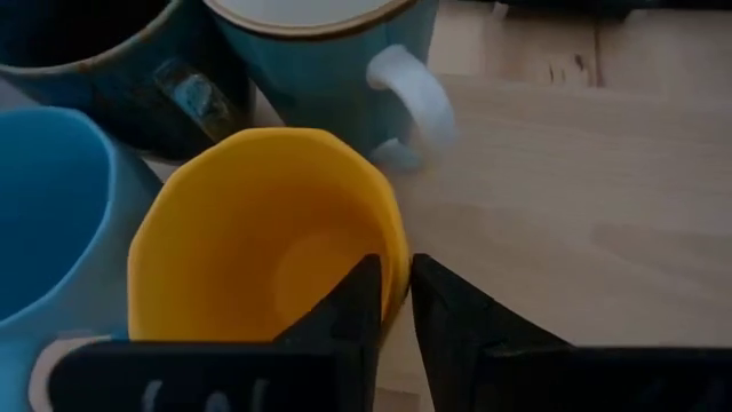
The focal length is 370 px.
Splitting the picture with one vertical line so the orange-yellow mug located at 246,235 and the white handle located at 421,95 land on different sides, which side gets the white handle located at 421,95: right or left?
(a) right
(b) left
a
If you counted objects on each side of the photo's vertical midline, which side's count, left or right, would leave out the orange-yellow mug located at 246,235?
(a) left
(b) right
b
